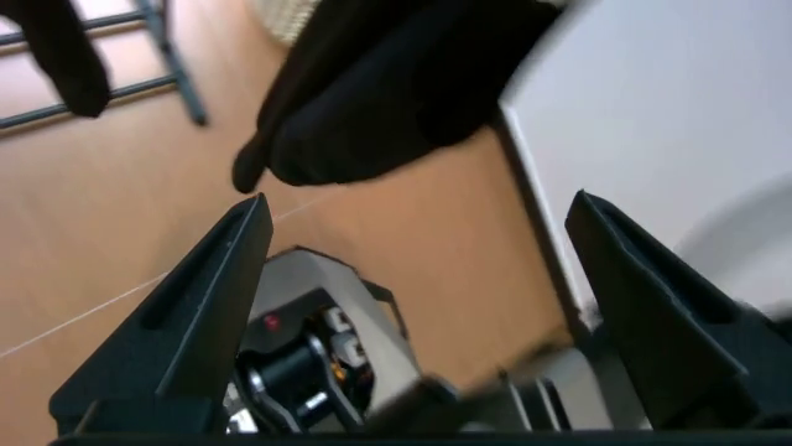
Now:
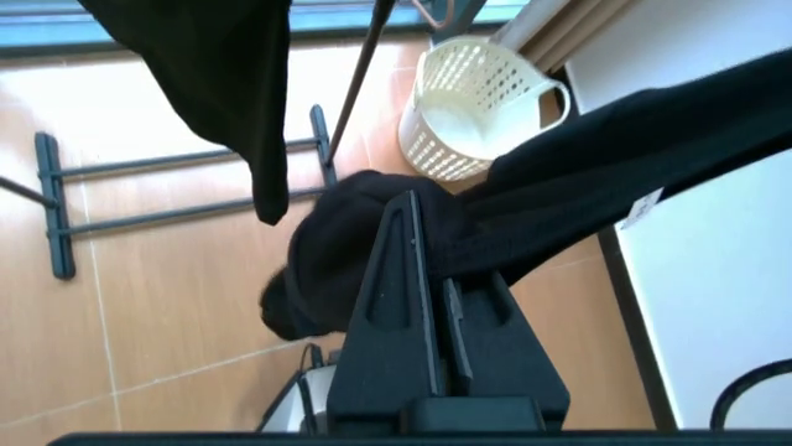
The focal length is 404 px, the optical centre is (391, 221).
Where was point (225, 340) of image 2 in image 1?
[89, 284]
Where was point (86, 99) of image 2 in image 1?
out of view
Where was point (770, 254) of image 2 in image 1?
[633, 88]
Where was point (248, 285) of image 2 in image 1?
[99, 215]
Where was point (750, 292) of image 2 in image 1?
[617, 128]
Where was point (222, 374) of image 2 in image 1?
[97, 324]
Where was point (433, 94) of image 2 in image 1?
out of view
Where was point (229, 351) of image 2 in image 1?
[98, 296]
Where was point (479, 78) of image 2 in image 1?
out of view
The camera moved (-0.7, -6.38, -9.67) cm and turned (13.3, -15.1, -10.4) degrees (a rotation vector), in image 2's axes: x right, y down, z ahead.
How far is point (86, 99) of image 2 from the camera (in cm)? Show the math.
Match in image 1: out of view, so can't triangulate
Depth ≈ 108.6 cm
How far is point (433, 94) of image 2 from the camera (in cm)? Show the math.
Match in image 1: out of view, so can't triangulate
Depth ≈ 129.3 cm
